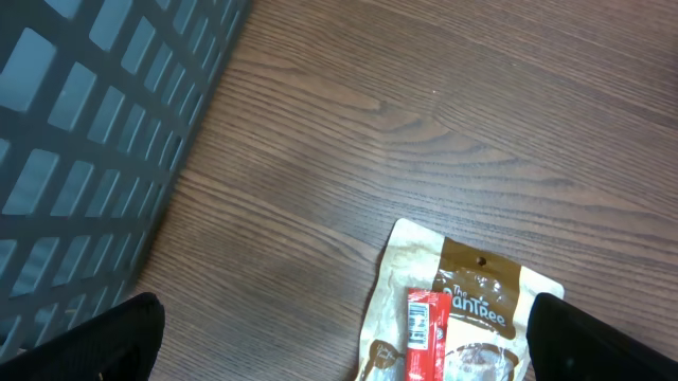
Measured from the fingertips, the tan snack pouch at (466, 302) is 206 mm away.
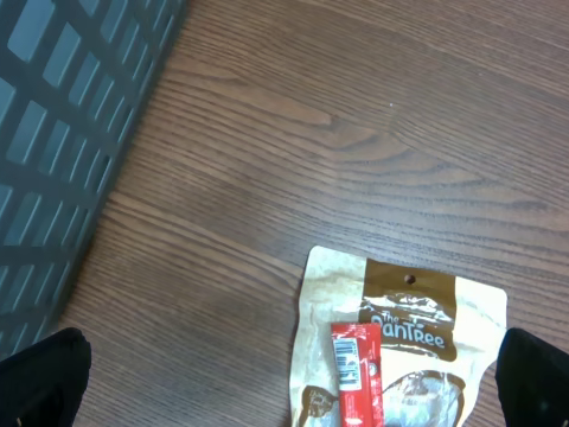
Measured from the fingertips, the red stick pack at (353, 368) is 179 mm away.
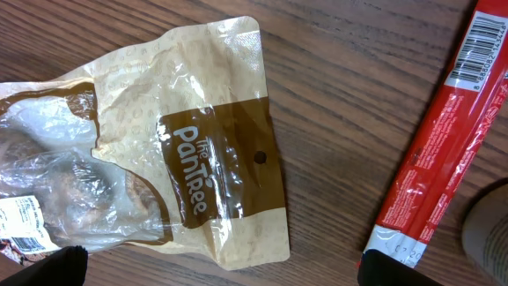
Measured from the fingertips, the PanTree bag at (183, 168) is 77 mm away.
